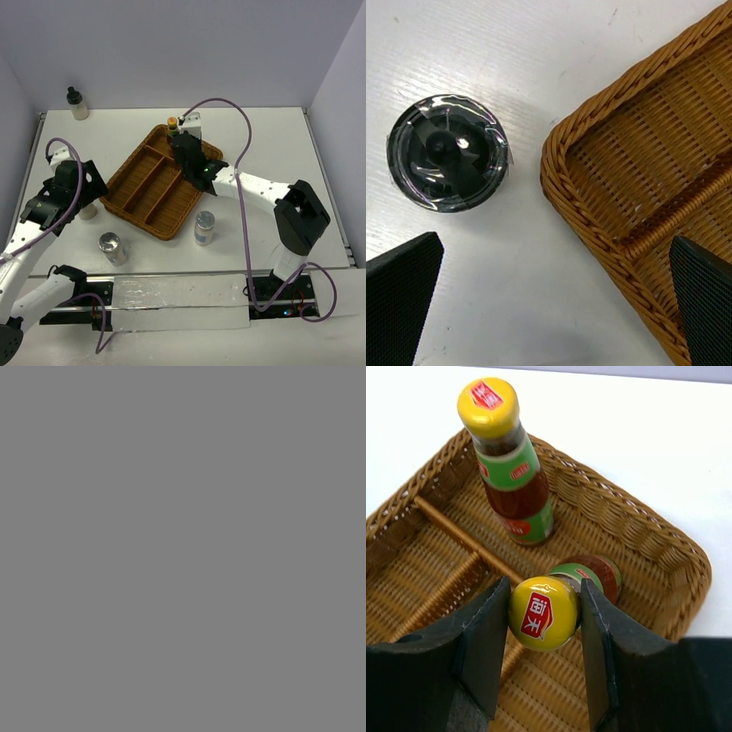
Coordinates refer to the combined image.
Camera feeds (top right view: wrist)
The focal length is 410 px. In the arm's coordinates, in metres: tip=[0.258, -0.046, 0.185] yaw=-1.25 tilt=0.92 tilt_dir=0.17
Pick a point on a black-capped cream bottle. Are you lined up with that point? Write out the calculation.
Black-capped cream bottle: at (447, 154)
Going straight down, the gripper lands at: (519, 219)
Error right in the image: about -0.041 m
Error up in the image: about 0.034 m
Image right, in the arm's axes = (cos(yaw), sin(yaw)) = (cos(-1.25), sin(-1.25)) = (0.315, -0.949)
Image up, in the arm's axes = (-sin(yaw), cos(yaw)) = (0.949, 0.315)
Move = error right * image right + error up * image up = -0.041 * (0.315, -0.949) + 0.034 * (0.949, 0.315) = (0.019, 0.050) m
Goal = tip + move = (0.258, -0.046) + (0.019, 0.050) = (0.277, 0.004) m
Distance to move = sqrt(0.019^2 + 0.050^2) = 0.053 m
Lined up (within 0.02 m)? 0.053 >= 0.02, so no
